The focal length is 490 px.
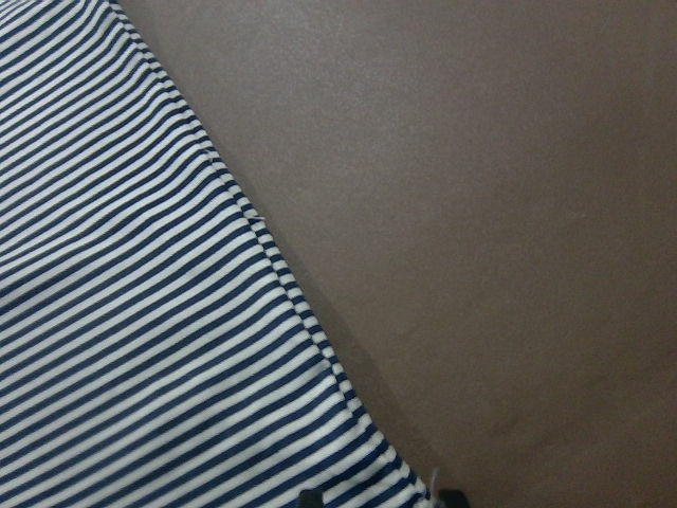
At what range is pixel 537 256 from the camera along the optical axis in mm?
173

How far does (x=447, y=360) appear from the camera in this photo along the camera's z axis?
0.170 metres

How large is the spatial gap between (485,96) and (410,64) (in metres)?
0.033

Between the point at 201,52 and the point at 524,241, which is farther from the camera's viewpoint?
the point at 201,52

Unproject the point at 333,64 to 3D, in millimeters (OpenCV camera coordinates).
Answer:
(-3, -80, 207)

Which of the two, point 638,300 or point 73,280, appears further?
point 73,280

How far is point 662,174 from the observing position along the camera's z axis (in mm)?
173

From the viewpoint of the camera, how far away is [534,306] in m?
0.169

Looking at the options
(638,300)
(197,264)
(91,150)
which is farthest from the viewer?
(91,150)

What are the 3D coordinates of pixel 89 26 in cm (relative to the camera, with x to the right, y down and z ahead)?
(-11.8, -10.6, 22.9)

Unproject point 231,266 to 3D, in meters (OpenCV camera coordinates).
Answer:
(-0.041, 0.005, 0.186)

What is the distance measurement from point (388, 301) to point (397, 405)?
0.037m

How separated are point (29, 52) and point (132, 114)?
0.234 ft

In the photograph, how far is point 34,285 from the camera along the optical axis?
199 millimetres

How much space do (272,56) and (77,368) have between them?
0.151 meters

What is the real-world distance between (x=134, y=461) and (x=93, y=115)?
0.147 meters

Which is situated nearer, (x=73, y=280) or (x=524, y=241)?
(x=524, y=241)

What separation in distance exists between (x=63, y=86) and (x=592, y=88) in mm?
227

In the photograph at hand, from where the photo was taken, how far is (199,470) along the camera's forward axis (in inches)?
6.65

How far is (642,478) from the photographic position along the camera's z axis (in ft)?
0.496

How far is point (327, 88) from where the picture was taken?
0.672 feet

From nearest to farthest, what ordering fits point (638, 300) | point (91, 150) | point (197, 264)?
1. point (638, 300)
2. point (197, 264)
3. point (91, 150)

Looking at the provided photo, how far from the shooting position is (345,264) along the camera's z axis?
0.185 metres
